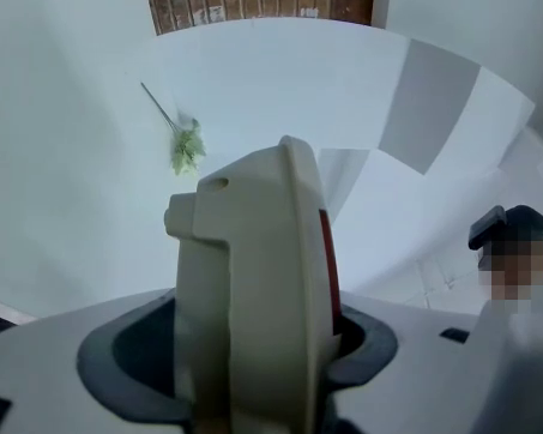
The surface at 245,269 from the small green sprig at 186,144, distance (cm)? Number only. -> 52.8
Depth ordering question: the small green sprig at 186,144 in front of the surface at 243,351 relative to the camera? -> no
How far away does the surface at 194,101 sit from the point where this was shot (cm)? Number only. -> 46.0
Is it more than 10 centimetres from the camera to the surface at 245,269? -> no
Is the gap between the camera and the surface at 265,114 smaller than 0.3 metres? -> no
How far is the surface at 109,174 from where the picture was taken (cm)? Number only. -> 23.2
